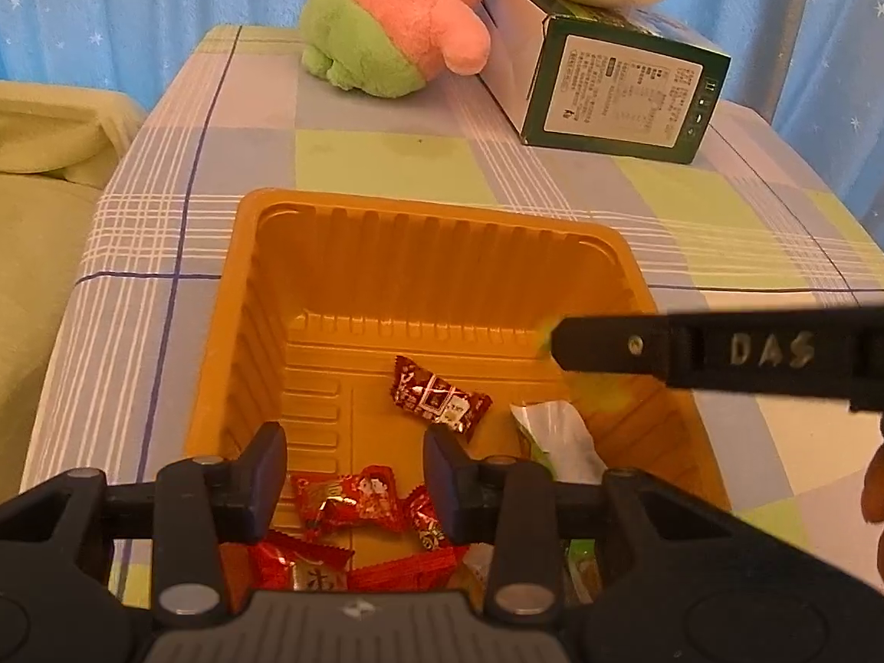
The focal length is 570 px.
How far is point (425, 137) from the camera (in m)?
0.473
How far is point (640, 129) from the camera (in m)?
0.480
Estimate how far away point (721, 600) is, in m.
0.052
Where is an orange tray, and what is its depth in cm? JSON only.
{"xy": [251, 303], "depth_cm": 24.9}
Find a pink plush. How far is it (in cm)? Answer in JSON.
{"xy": [404, 19], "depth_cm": 45.6}
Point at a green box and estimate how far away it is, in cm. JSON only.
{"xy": [619, 100], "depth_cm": 45.9}
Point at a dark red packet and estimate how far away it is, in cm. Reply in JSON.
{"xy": [438, 404], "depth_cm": 27.4}
